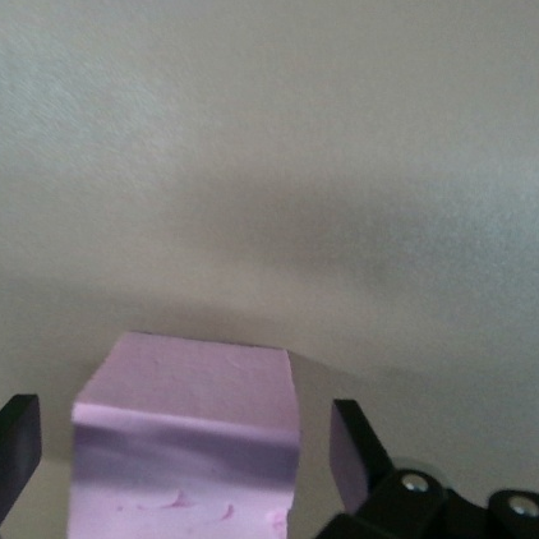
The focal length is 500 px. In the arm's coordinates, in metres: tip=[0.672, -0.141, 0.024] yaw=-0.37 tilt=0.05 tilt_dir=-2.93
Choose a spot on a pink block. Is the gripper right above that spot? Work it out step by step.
Pink block: at (189, 400)
Spot straight below the gripper: (186, 425)
Offset right in the picture ~ 0.004 m
Offset up in the picture ~ 0.018 m
Picture right, in the arm's axes = (cos(yaw), sin(yaw)) = (cos(-0.37), sin(-0.37)) = (0.932, -0.362)
Picture up, in the arm's axes = (-sin(yaw), cos(yaw)) = (0.362, 0.932)
Move = offset right * picture right + offset up * picture up = 0.004 * (0.932, -0.362) + 0.018 * (0.362, 0.932) = (0.010, 0.015) m
New position = tip + move = (0.672, -0.141) + (0.010, 0.015) = (0.682, -0.126) m
Distance to move = sqrt(0.010**2 + 0.015**2) = 0.018 m
Lined up (within 0.02 m)? 0.018 < 0.02, so yes
